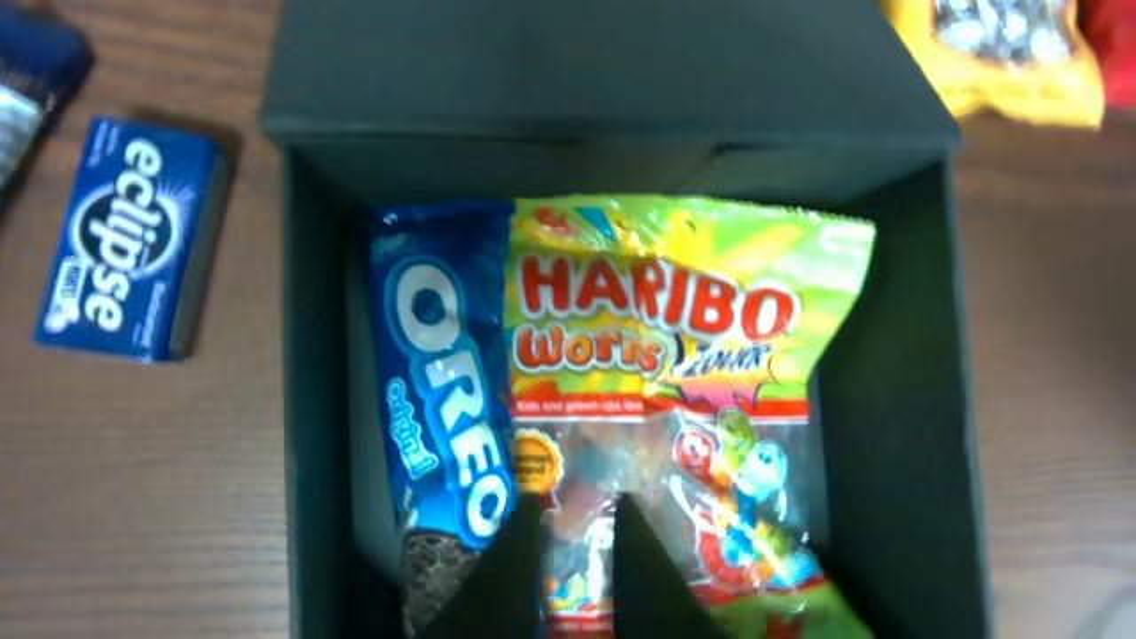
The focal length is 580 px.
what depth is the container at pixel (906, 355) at Somewhere near 19.6 centimeters.
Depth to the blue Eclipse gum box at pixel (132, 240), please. Depth: 18.4 centimeters.
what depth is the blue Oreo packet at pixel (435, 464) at The camera is 17.4 centimeters from the blue Oreo packet at pixel (435, 464).
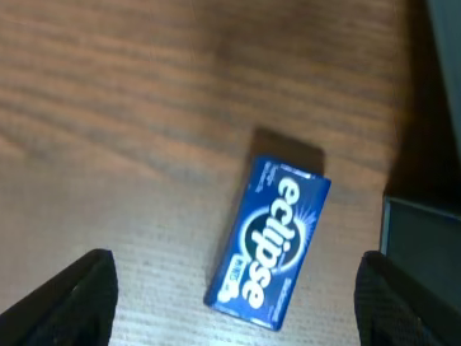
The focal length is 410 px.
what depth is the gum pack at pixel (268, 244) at Somewhere near 19.5 centimeters.
